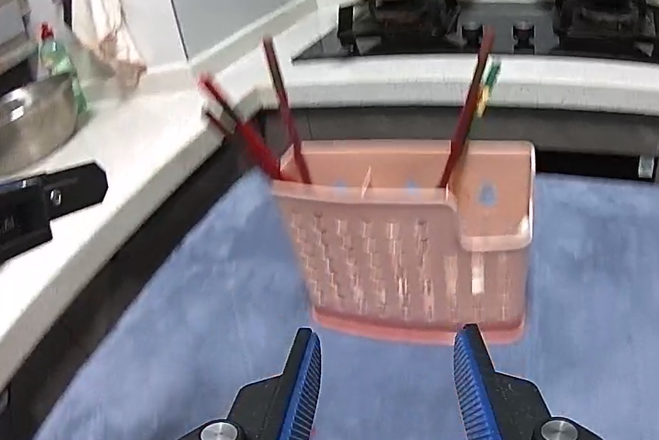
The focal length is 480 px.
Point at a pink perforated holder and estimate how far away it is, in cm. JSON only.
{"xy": [398, 257], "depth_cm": 34.4}
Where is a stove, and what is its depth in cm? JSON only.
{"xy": [428, 26], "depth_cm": 91.6}
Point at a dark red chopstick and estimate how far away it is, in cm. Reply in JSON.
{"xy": [268, 47], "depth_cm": 35.9}
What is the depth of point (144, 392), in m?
0.381
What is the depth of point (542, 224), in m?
0.487
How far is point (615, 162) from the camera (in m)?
0.713
